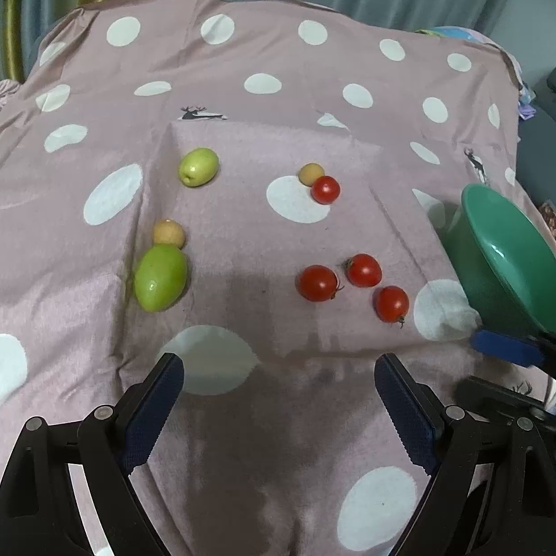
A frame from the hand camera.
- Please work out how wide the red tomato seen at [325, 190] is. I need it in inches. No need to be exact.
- 1 in
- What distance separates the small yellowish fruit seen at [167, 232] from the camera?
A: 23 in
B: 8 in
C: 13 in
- B
